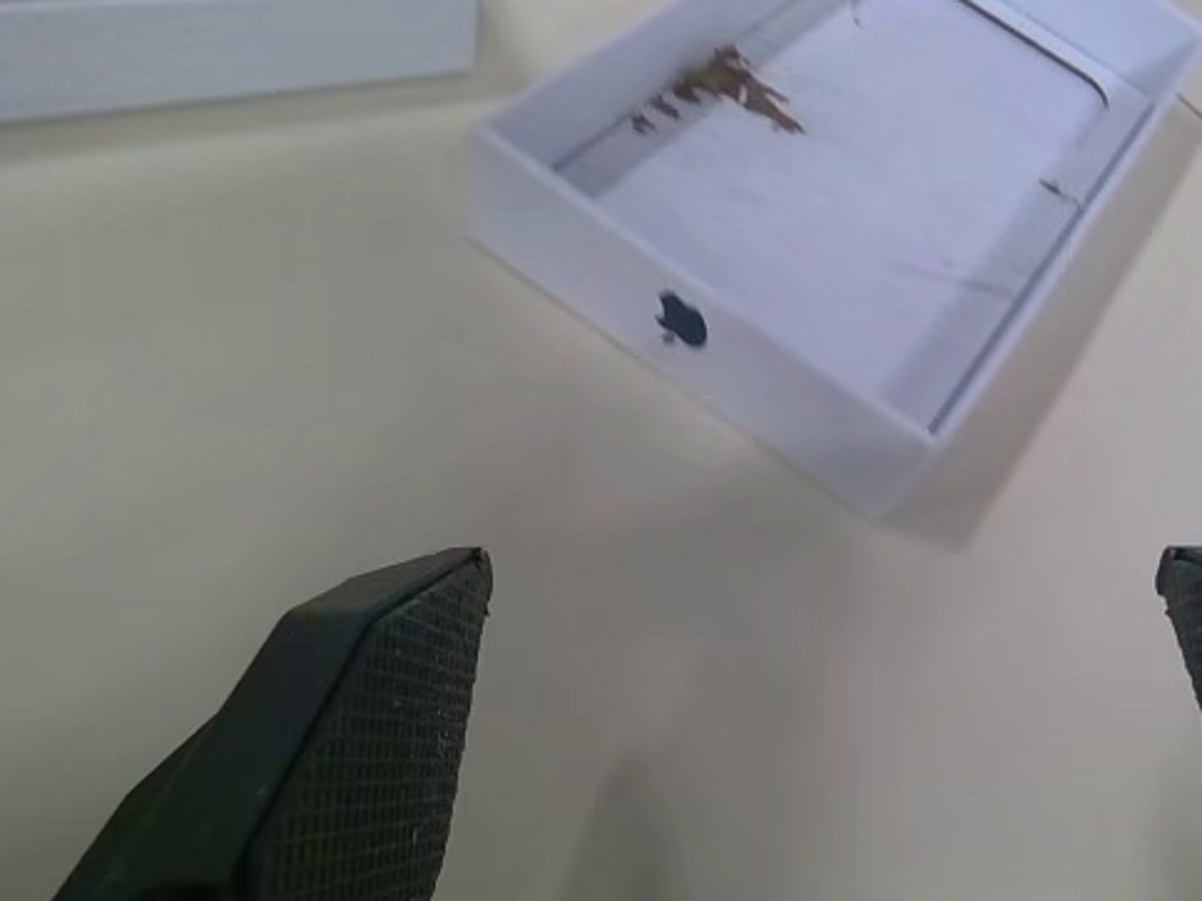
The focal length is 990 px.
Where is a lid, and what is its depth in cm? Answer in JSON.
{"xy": [852, 192], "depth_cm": 21.8}
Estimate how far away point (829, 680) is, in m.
0.153
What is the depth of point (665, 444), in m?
0.170
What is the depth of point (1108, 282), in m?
0.228
